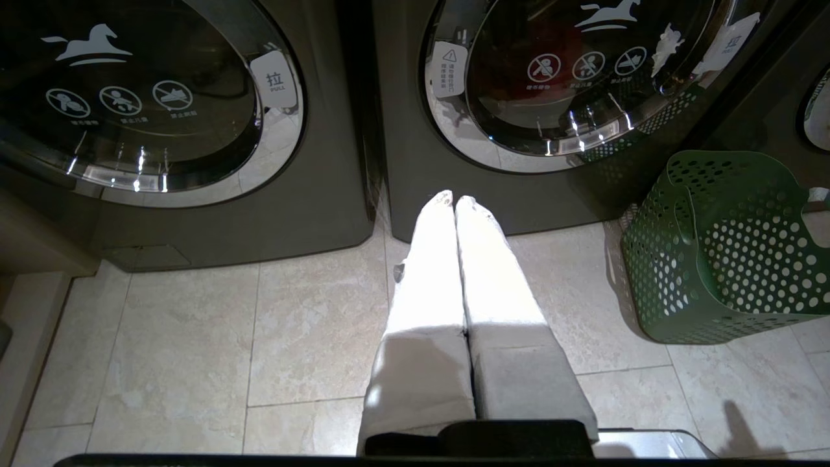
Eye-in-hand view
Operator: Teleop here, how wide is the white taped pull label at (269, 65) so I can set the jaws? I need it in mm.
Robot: 55 mm
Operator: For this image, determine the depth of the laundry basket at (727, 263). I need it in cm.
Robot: 102.6 cm
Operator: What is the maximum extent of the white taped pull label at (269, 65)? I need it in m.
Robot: 0.088 m
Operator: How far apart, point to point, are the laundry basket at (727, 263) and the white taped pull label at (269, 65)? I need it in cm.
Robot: 110.7 cm
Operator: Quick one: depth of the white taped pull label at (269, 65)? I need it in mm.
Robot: 628 mm
